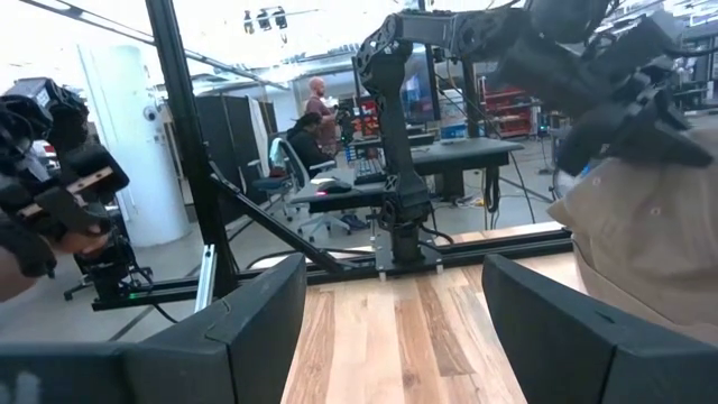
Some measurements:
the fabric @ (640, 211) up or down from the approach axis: down
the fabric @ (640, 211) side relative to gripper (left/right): right
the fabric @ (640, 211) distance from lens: 0.362 meters
